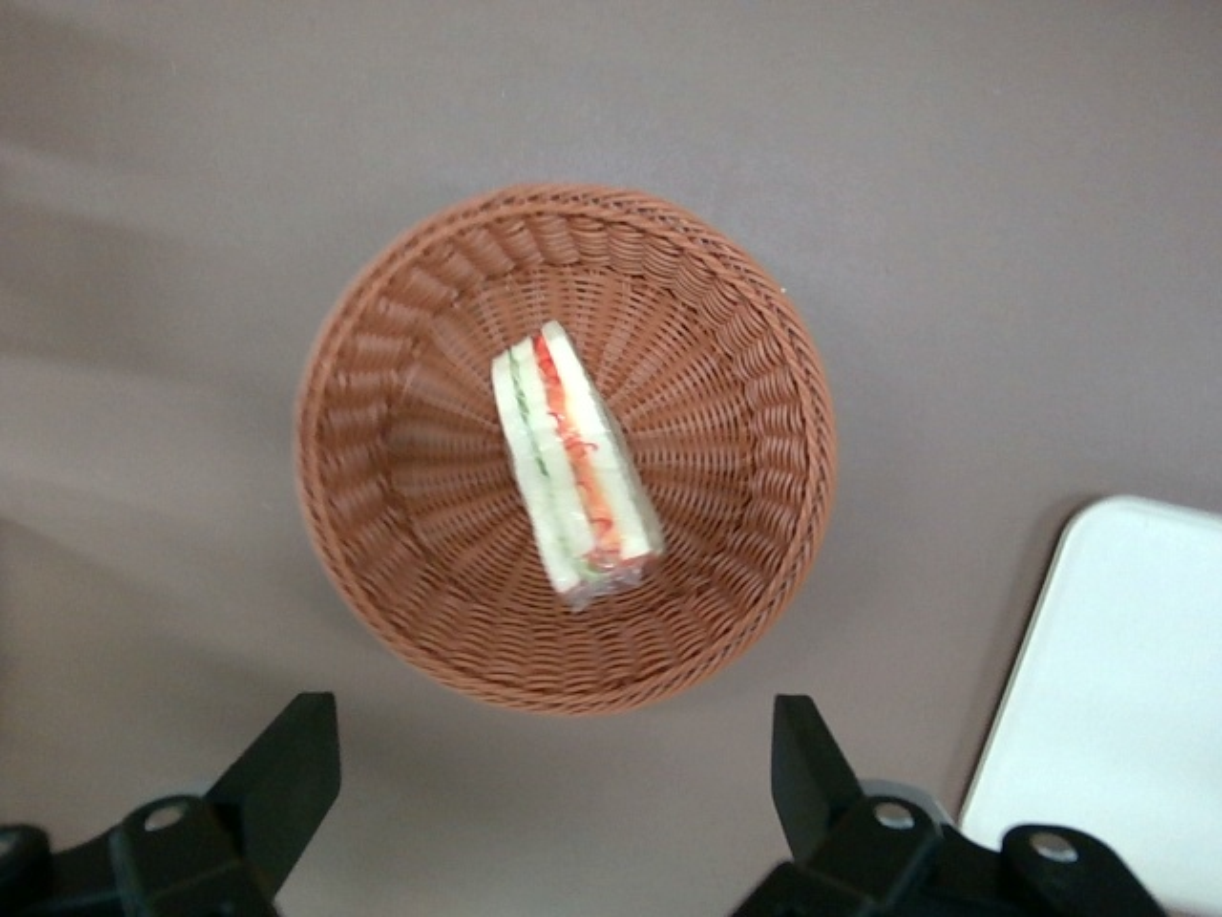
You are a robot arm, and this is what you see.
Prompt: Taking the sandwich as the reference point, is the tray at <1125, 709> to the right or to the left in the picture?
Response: Right.

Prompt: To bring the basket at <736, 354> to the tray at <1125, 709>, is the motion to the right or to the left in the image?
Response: Right.

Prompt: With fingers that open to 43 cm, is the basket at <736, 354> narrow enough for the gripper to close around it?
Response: Yes.

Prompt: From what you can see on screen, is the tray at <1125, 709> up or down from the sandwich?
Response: Down.

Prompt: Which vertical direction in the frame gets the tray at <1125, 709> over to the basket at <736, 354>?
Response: Up.

